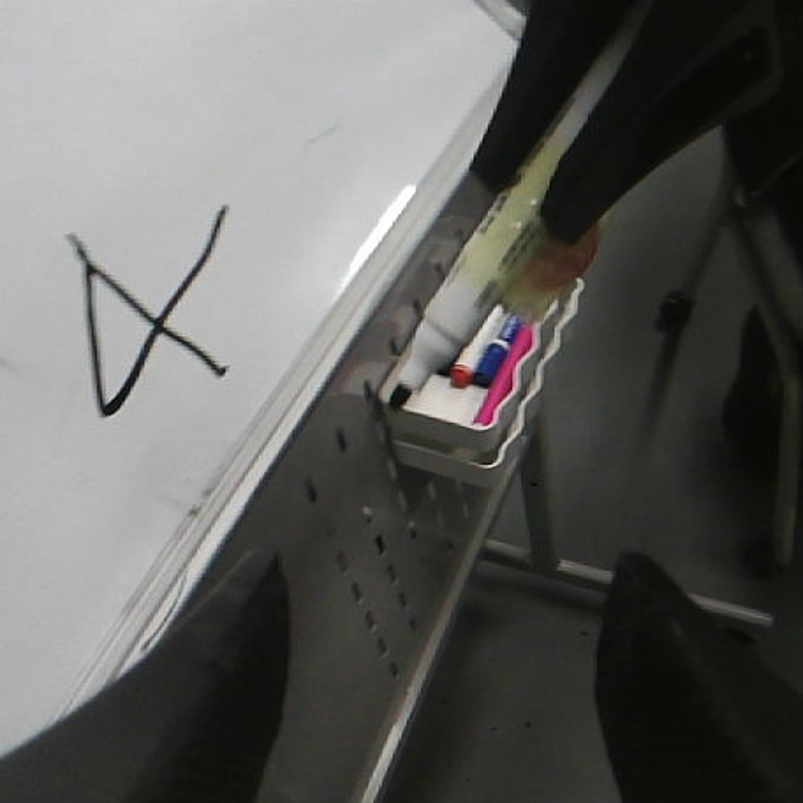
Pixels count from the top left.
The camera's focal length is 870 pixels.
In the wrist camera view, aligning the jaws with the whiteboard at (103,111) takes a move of 6.0 inches left and 1.6 inches up.
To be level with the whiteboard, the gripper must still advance 12.6 inches.
